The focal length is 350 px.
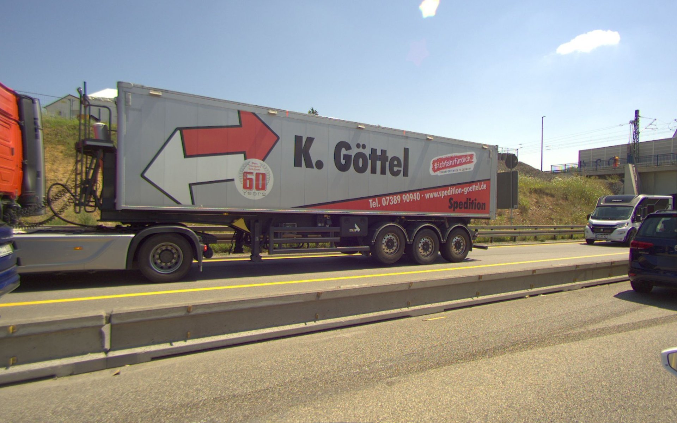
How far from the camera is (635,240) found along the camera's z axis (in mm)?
6061

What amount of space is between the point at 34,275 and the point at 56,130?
554cm

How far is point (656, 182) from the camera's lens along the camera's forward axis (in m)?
41.0

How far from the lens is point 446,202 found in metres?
10.6

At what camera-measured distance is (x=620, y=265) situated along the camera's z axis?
20.5 feet

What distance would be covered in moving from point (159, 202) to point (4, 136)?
2.50 meters

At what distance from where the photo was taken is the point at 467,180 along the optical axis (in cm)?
1094

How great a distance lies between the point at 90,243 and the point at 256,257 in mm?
4497

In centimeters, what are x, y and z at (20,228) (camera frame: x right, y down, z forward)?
(-362, 16, 392)

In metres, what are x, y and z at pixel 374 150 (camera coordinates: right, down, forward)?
(0.88, -1.60, 9.14)

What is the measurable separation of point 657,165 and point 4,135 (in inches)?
2115

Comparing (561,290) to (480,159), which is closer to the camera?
(561,290)

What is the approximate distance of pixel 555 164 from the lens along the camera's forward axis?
51976 millimetres

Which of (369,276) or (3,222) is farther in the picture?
(369,276)

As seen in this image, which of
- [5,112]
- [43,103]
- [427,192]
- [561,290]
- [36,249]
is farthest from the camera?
[427,192]

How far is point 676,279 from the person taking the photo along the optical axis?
5483 mm

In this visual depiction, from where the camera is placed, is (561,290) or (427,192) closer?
(561,290)

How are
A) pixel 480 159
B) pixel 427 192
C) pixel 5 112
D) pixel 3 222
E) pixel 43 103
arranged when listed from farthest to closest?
1. pixel 480 159
2. pixel 427 192
3. pixel 43 103
4. pixel 5 112
5. pixel 3 222

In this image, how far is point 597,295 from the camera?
639cm

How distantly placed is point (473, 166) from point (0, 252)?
1089 cm

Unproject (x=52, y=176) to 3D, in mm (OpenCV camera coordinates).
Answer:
(-6598, -832, 7935)

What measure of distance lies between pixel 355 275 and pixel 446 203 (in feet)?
13.5

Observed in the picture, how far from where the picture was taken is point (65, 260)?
6093mm
